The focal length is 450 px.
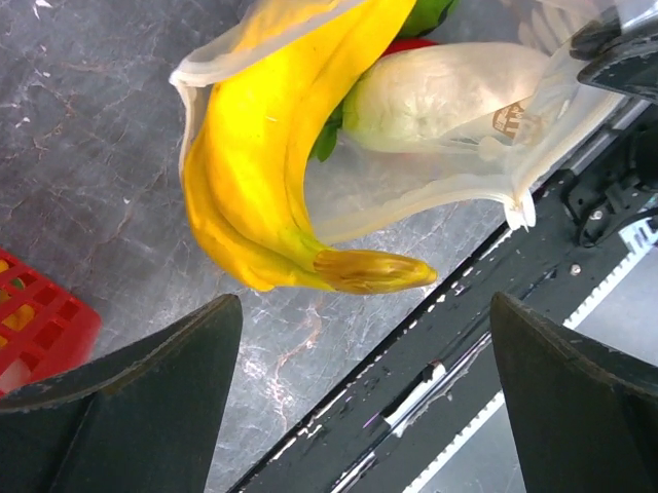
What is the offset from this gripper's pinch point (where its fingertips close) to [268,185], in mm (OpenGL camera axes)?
(-35, 43, -29)

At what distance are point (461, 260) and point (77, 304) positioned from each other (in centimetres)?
28.9

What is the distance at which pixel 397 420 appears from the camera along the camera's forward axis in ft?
1.258

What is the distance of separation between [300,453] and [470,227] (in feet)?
0.779

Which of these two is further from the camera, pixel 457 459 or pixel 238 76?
pixel 457 459

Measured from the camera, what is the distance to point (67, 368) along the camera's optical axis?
22.5 centimetres

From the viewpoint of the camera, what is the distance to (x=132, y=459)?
84 mm

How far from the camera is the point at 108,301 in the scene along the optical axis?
323 mm

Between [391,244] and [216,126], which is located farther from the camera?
[391,244]

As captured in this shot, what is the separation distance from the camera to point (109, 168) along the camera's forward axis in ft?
1.024

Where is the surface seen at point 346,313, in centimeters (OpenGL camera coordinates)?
(1.5, -5.5, -36.2)

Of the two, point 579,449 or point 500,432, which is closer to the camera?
point 579,449

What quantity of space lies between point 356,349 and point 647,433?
31.4 cm

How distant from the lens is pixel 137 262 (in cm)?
32.4

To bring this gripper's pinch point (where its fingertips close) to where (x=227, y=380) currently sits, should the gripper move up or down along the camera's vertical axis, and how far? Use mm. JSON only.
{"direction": "down", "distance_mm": 22}

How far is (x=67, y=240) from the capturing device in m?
0.313

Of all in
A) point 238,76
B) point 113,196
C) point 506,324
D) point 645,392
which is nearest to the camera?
point 645,392

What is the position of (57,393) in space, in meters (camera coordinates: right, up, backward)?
(-0.044, -0.024, -0.075)

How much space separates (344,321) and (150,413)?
278 millimetres

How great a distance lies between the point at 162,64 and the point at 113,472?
29.3 centimetres

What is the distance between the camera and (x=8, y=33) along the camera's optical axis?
0.954ft

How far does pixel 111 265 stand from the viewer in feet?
1.051

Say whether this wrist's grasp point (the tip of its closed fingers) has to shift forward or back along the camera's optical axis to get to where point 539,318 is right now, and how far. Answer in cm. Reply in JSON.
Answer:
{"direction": "back", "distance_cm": 3.7}

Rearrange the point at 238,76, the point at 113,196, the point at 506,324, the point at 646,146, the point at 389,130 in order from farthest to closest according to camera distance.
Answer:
the point at 646,146 → the point at 113,196 → the point at 389,130 → the point at 238,76 → the point at 506,324

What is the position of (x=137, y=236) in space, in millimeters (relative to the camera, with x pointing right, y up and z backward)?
(-132, 7, -322)

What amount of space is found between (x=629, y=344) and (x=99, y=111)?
517 millimetres

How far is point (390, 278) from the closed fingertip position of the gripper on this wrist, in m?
0.029
